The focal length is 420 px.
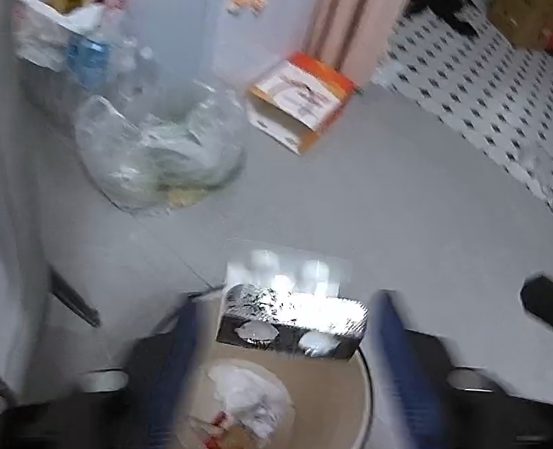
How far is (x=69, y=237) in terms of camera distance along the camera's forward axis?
0.86 metres

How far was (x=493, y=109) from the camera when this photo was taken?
147.4 centimetres

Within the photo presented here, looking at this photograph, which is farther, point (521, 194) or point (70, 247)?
point (521, 194)

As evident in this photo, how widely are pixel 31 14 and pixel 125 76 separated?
27.1 centimetres

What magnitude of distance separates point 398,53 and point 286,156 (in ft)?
2.59

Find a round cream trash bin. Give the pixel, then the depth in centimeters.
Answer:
(293, 445), 54.9 centimeters

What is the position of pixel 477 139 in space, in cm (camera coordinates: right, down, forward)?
(70.6, -28.9, 133.8)

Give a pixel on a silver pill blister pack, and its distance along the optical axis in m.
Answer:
[290, 315], 0.120 m

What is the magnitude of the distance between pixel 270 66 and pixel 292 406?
87.6 centimetres

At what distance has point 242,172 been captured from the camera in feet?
3.46

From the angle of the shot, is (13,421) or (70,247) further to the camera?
(70,247)

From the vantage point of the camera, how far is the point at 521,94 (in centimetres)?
161.5

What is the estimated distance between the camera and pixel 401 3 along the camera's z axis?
38.77 inches

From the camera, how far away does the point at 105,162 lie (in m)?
0.80

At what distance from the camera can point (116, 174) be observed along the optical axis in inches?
32.38

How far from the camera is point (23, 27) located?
761mm

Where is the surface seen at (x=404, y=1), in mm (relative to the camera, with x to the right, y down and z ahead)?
(346, -600, 987)

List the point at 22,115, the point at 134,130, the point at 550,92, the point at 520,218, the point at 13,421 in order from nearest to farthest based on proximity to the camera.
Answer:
the point at 13,421 < the point at 22,115 < the point at 134,130 < the point at 520,218 < the point at 550,92

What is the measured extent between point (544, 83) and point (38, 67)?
2.17m
